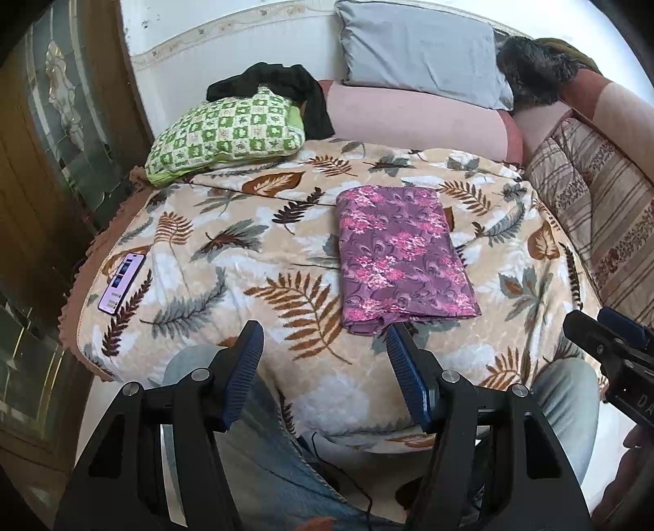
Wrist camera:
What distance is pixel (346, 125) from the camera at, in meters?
I'd estimate 0.684 meters.
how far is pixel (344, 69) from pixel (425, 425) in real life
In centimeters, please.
Around 103.3 centimeters, point to point.
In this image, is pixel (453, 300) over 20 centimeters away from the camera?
Yep.
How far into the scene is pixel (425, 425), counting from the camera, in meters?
0.062 meters.
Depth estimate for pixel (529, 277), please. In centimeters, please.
Roughly 38.8 centimeters from the viewpoint.
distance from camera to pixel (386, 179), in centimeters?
It's about 60.8 centimeters away.
